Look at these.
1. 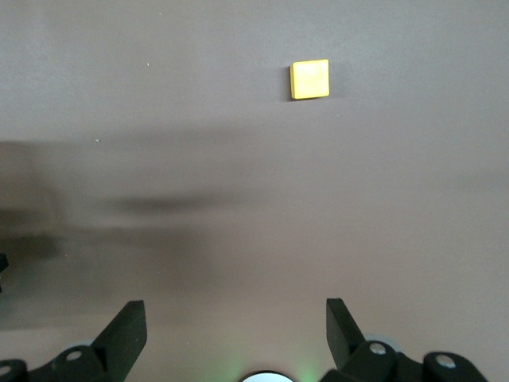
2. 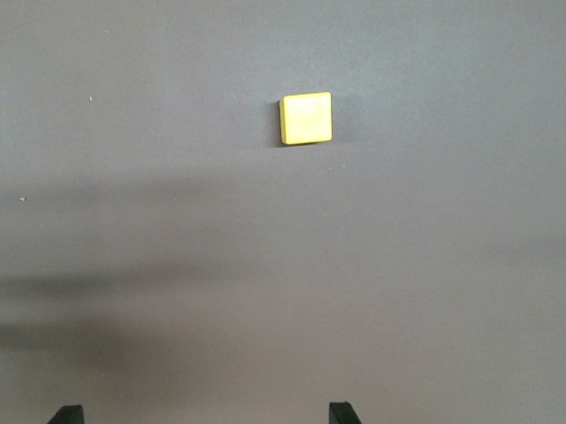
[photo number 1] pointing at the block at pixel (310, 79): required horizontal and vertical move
Translate 9.3cm right and 19.0cm up.
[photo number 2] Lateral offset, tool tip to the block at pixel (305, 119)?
9.1cm right, more or less.
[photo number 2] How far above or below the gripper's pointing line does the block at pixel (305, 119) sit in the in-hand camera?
That's 17.8cm up, gripper frame.
